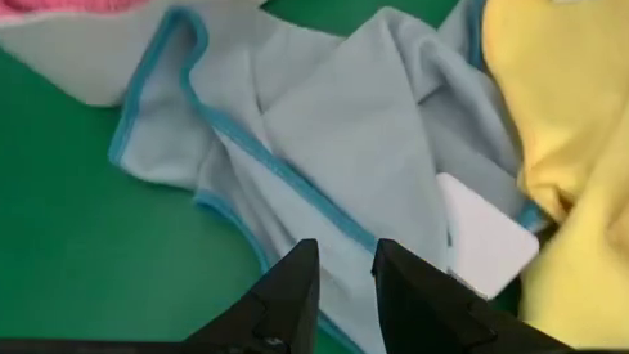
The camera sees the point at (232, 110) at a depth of 0.186 m.
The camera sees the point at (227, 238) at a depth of 0.191 m.
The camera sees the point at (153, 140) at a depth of 0.183 m.
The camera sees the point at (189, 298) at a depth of 0.182 m.
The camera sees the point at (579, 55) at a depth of 0.216 m.
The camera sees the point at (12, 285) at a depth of 0.175 m.
